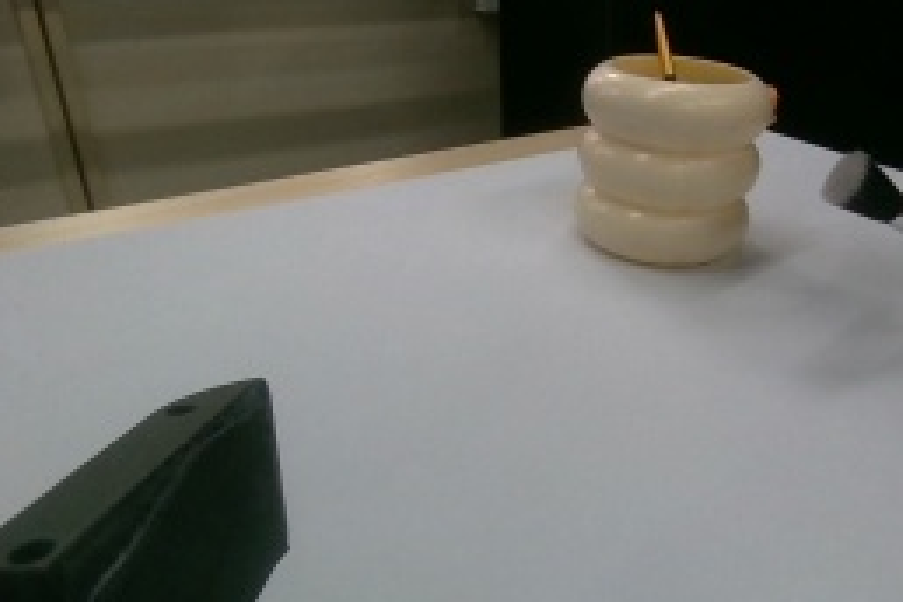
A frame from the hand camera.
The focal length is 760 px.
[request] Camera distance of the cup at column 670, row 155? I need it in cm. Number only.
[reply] 39.2
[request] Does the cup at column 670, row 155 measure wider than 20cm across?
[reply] No.
